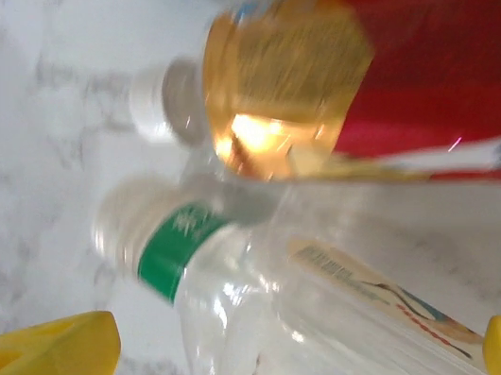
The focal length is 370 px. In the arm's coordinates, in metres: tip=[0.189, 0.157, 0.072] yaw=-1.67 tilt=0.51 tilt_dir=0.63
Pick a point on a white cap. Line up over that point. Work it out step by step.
White cap: pixel (153, 120)
Spot straight below the gripper: (353, 273)
Offset right in the image ≈ -0.057 m
Offset up in the image ≈ 0.057 m
Image right, in the arm's axes = (cos(yaw), sin(yaw)) = (cos(-1.67), sin(-1.67)) = (-0.099, -0.995)
Image up, in the arm's axes = (-sin(yaw), cos(yaw)) = (0.995, -0.099)
Move = offset right × image right + offset up × image up = -0.057 × (-0.099, -0.995) + 0.057 × (0.995, -0.099) = (0.062, 0.051) m
New position = tip + move = (0.189, 0.157) + (0.062, 0.051) = (0.251, 0.208) m
Length of the move = √(0.062² + 0.051²) = 0.080 m
Lined up before the move (within 0.02 m)? 0.080 ≥ 0.02, so no
